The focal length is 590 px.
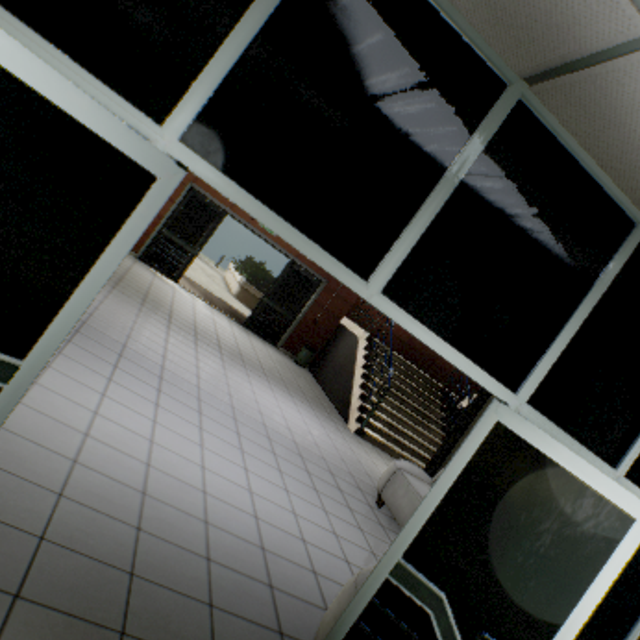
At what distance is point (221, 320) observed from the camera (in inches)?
573

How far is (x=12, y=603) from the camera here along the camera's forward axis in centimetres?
281

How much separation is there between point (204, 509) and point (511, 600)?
263 cm

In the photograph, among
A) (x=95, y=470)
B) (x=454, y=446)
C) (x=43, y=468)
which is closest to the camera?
(x=43, y=468)

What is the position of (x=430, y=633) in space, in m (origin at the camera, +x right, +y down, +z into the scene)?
(0.59, 1.67, 3.00)

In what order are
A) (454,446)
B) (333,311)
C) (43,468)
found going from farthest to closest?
(333,311) → (454,446) → (43,468)

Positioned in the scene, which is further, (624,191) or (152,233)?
(152,233)

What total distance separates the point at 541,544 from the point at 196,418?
14.9ft

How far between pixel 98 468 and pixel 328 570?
2.02 meters

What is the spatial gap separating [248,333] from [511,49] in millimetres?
13218

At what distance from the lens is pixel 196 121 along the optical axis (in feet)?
8.54

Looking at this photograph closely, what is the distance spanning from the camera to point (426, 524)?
10.3 feet

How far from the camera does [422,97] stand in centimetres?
275

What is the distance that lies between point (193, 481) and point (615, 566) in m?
3.46

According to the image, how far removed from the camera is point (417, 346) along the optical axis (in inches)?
673

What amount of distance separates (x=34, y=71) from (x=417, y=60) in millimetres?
1511

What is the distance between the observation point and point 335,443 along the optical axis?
990cm

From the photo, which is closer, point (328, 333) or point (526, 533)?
point (526, 533)

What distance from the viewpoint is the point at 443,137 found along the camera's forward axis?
2.81 metres

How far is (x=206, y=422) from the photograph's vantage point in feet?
22.3

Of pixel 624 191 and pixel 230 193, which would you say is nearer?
pixel 230 193

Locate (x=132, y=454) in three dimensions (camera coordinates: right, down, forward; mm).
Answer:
(-1418, 1070, 4938)

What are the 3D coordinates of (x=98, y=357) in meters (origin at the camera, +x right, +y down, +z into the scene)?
(-2.22, 0.42, 6.65)
